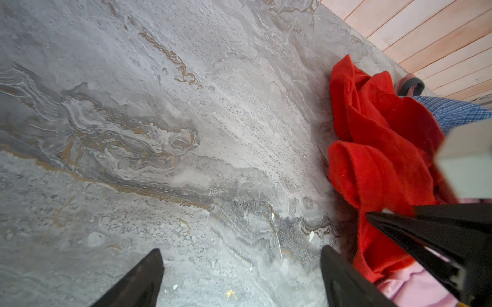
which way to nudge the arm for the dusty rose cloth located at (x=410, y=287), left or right Right.
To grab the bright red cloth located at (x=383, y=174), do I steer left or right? Right.
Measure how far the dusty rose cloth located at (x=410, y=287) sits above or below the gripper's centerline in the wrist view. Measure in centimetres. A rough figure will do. 14 cm down.
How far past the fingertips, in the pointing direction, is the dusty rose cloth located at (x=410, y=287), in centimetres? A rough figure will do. Approximately 6 cm.
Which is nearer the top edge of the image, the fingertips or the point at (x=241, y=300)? The fingertips.
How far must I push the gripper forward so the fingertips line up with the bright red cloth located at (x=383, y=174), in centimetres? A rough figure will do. Approximately 9 cm.
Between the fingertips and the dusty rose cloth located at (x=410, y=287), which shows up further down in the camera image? The dusty rose cloth located at (x=410, y=287).
